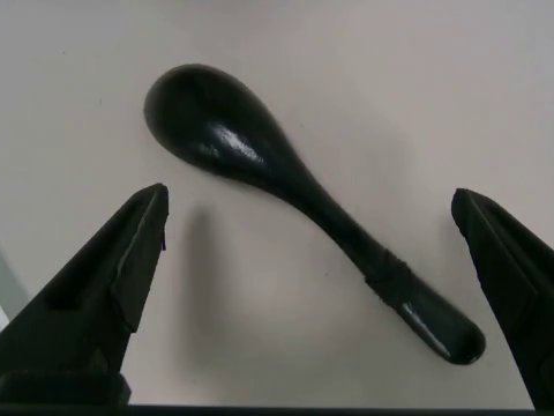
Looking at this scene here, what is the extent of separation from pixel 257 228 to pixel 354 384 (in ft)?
0.27

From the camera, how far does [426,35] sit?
207 mm

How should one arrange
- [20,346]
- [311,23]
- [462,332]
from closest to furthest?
[20,346]
[462,332]
[311,23]

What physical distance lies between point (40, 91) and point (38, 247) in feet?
0.23

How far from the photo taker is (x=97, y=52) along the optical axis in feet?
0.58

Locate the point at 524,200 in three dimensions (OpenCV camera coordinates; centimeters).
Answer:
(13.3, -0.4, 19.8)

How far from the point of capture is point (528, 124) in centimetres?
20.8

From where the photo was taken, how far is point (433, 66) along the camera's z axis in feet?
0.67

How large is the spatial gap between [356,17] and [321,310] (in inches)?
6.13

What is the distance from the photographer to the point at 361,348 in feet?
0.56

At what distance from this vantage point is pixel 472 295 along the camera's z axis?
18.3 cm

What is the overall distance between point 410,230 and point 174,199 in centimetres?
11.3

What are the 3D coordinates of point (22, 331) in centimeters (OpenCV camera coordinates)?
(-4.8, 2.3, 7.1)

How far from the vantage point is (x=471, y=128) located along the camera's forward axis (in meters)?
0.20

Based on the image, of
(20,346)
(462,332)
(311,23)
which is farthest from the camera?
(311,23)

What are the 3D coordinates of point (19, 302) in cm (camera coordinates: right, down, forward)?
(-10.5, 3.8, 15.5)

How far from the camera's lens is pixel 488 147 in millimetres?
202

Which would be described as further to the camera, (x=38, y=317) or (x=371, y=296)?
(x=371, y=296)

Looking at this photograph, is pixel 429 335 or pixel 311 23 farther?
pixel 311 23

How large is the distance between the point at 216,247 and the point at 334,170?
0.221 feet

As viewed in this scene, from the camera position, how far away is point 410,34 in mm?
207

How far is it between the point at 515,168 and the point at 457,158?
0.04 metres
